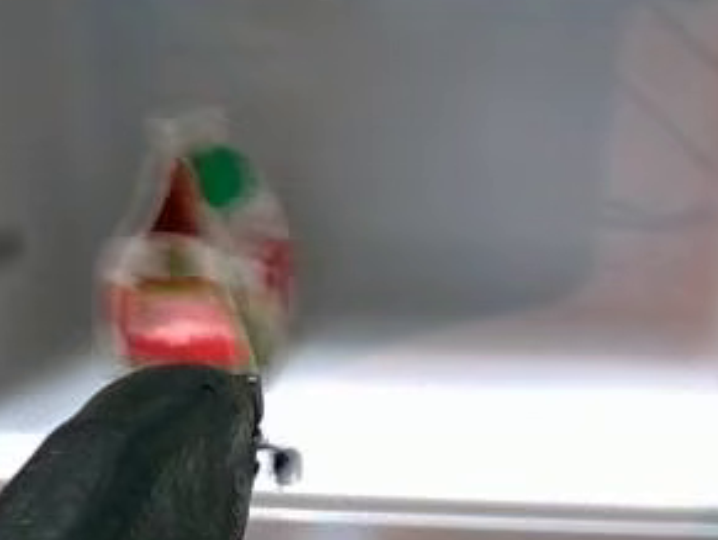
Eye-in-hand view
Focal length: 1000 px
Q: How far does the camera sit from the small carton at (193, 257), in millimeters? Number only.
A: 447
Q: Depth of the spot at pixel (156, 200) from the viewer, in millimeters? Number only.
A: 442
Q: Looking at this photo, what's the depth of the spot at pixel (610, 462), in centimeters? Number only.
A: 39.4
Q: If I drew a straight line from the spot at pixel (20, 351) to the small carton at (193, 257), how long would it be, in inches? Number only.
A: 3.9
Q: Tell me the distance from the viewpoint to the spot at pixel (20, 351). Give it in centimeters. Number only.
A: 48.3
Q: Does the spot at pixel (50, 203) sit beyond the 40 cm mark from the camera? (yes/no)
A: yes
